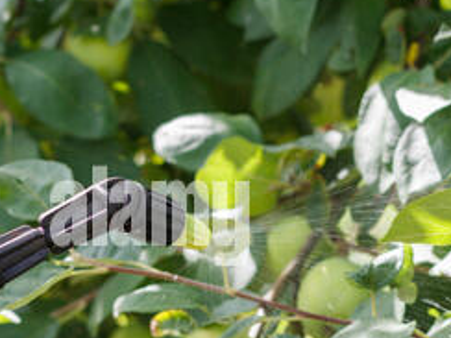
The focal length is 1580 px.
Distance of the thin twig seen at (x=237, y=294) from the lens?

The camera is 1016 millimeters from the thin twig seen at (x=237, y=294).

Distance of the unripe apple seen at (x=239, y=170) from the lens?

The camera is 1111 millimeters from the unripe apple seen at (x=239, y=170).

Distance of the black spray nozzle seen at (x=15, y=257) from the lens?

The camera is 775 millimeters from the black spray nozzle seen at (x=15, y=257).

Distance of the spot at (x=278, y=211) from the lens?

The camera is 1164 millimeters from the spot at (x=278, y=211).

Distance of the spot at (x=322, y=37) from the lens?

The camera is 1333 millimeters from the spot at (x=322, y=37).

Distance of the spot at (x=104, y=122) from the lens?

The camera is 1343 millimeters from the spot at (x=104, y=122).

